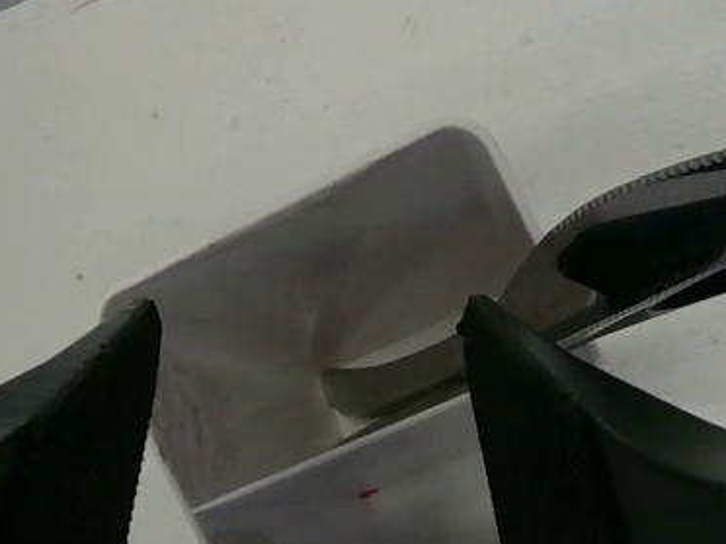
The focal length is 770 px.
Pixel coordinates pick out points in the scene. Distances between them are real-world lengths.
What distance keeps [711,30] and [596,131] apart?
0.177ft

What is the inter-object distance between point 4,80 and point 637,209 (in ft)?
1.190

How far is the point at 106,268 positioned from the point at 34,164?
7.5 centimetres

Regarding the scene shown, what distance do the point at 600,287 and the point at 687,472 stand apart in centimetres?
6.7

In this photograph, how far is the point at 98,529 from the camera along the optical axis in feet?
0.361

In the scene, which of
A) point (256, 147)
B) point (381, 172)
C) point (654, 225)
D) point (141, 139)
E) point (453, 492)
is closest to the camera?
point (654, 225)

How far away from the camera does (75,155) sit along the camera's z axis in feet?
1.174

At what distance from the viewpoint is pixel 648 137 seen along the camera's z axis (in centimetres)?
27.2

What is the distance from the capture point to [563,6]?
11.56 inches

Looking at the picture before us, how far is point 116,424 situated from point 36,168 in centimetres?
28.4

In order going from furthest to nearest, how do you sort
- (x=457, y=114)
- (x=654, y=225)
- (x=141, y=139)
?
1. (x=141, y=139)
2. (x=457, y=114)
3. (x=654, y=225)

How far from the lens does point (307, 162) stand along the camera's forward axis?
314 millimetres

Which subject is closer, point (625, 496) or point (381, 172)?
point (625, 496)

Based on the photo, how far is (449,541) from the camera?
26.1cm

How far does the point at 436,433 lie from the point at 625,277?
0.188 ft

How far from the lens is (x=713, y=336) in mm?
252

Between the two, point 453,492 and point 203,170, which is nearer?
point 453,492

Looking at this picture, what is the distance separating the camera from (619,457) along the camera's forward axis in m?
0.079

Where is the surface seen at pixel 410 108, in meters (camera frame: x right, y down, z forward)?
(0.019, -0.066, 0.305)

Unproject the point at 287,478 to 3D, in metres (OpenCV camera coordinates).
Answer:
(-0.016, 0.044, 0.167)

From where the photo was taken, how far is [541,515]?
0.105 metres

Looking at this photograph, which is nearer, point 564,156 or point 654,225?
point 654,225

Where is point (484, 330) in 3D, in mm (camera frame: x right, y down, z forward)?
(21, 10, 136)
